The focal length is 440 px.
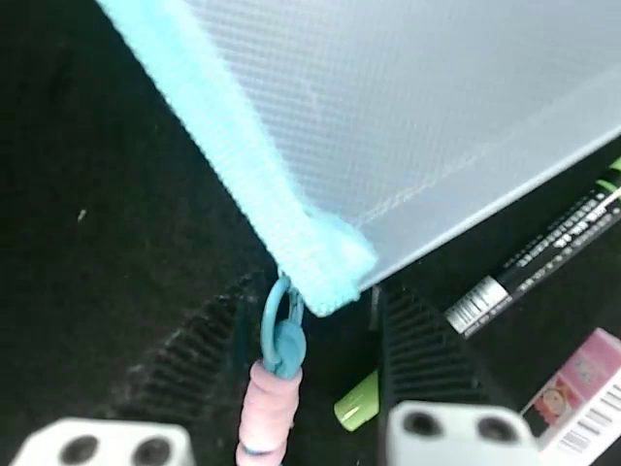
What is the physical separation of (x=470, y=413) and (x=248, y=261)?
6.9 cm

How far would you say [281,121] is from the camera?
0.115 metres

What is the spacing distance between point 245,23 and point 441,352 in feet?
0.295

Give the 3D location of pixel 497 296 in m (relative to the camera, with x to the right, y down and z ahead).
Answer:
(0.053, 0.019, 0.121)

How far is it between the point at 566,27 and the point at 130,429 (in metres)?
0.132

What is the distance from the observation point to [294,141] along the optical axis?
116 mm

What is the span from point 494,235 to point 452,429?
0.065 m

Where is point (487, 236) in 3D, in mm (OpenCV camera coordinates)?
(52, 3, 125)

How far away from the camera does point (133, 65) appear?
0.110m

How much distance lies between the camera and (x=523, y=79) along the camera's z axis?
114mm

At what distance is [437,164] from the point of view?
0.120 metres

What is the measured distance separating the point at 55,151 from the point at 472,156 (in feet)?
0.362

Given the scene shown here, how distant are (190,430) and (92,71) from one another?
3.46 inches

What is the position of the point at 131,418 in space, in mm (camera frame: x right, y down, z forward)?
(-31, 34, 79)

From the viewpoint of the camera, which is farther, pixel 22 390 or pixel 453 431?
pixel 22 390

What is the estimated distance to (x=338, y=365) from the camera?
5.36 inches

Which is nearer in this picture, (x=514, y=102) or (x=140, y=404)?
(x=140, y=404)

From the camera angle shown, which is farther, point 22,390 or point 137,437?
point 22,390

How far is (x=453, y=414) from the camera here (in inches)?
3.12

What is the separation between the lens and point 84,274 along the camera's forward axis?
126mm

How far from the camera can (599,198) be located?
116 millimetres
